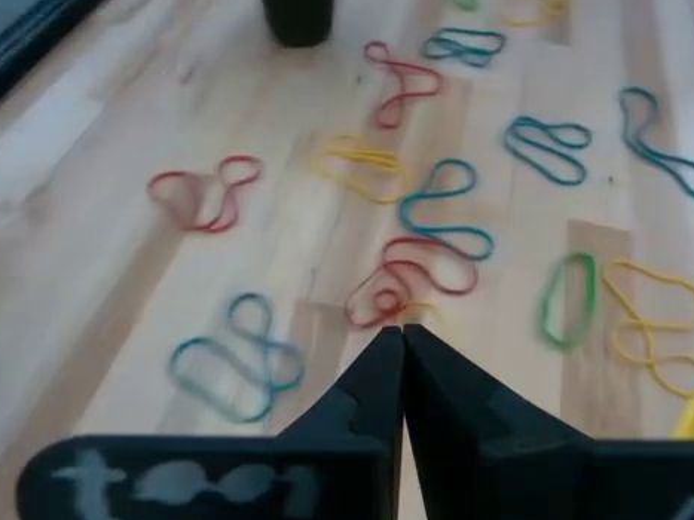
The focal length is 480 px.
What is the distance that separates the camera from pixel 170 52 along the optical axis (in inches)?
18.42

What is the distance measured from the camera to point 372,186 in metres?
0.370

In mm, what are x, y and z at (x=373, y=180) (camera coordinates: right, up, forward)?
(21, 61, 373)

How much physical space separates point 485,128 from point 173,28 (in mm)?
329

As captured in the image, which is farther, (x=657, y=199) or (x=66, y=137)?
(x=66, y=137)

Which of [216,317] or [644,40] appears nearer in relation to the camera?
[216,317]

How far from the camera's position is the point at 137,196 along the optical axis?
0.366 metres

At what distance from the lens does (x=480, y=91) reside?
1.422 ft

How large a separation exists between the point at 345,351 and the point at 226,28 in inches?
14.58

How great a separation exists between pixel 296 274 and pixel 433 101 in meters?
0.211

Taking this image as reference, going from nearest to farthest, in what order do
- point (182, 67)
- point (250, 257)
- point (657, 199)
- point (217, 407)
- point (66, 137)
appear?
point (217, 407), point (250, 257), point (657, 199), point (66, 137), point (182, 67)

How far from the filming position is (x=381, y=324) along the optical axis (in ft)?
0.999

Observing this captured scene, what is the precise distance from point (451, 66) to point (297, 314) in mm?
294

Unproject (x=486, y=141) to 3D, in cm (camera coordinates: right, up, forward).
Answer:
(11.6, 9.8, 39.7)

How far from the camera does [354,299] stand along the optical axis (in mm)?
315

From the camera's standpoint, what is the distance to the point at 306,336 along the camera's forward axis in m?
0.300

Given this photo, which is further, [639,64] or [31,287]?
[639,64]

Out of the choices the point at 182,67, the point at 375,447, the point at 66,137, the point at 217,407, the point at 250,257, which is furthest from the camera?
the point at 182,67

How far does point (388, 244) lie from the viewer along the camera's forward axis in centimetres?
34.0

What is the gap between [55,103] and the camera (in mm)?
427

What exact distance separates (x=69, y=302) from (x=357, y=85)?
0.294m

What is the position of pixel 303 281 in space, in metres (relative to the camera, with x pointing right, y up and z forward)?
(-0.028, -0.014, 0.323)

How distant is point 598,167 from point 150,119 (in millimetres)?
374
